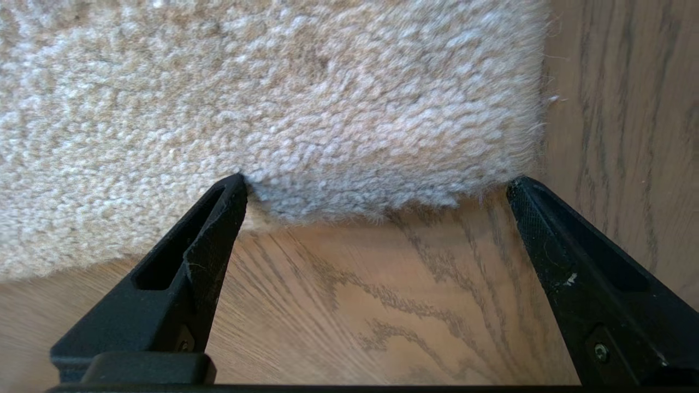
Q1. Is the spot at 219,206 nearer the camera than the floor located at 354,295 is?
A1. yes

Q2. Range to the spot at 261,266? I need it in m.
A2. 0.182m

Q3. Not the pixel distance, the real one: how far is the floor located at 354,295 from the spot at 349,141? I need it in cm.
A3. 11.6cm

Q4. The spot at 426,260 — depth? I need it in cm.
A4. 17.7cm

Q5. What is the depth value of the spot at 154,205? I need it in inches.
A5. 5.5in

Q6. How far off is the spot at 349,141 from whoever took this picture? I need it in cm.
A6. 11.6cm

